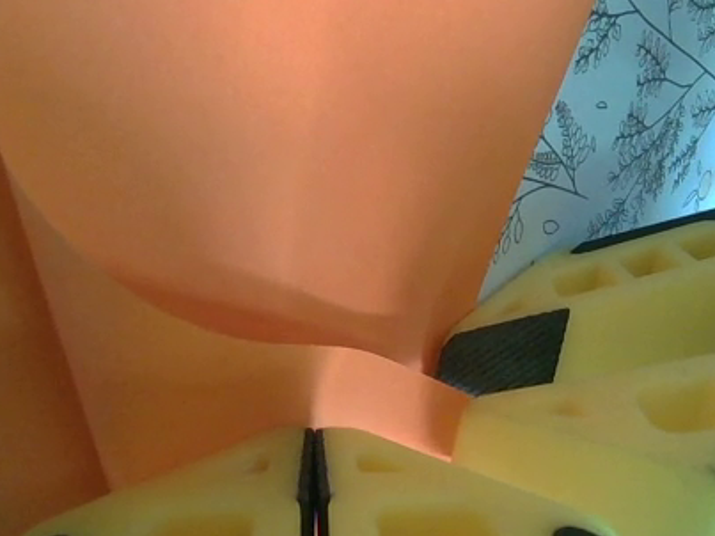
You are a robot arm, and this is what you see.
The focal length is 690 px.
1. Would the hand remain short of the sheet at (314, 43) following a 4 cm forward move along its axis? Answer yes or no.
no
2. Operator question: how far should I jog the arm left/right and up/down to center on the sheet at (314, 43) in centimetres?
0.0 to the left; 5.2 up
